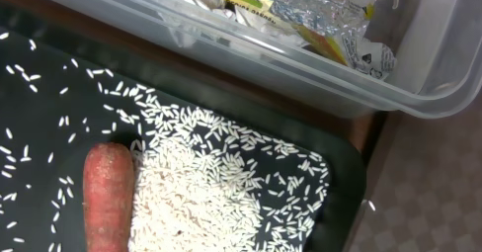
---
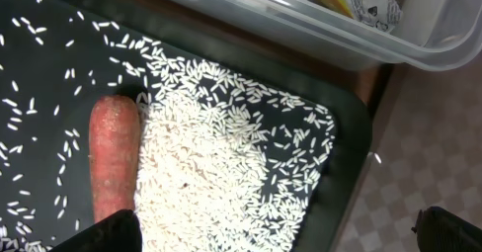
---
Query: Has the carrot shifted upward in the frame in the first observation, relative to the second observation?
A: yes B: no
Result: B
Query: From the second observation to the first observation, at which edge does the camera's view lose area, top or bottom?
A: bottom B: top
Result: A
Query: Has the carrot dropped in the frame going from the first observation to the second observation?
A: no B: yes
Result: A
